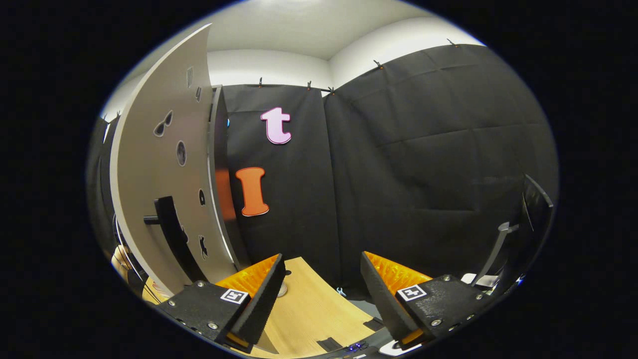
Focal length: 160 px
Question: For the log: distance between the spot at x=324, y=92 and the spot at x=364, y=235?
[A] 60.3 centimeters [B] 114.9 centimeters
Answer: [A] 60.3 centimeters

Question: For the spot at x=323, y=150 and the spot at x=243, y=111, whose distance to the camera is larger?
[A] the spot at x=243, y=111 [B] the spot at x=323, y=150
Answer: [B] the spot at x=323, y=150

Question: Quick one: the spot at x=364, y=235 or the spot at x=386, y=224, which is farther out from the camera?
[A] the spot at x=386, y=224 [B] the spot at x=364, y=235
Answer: [B] the spot at x=364, y=235

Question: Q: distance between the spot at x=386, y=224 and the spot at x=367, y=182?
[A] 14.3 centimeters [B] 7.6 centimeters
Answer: [A] 14.3 centimeters

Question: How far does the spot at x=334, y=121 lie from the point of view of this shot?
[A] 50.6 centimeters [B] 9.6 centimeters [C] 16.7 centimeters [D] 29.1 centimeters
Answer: [A] 50.6 centimeters

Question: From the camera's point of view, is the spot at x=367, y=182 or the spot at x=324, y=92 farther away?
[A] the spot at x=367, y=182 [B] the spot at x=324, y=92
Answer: [B] the spot at x=324, y=92

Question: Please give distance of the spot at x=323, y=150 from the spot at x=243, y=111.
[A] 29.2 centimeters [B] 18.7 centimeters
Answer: [A] 29.2 centimeters

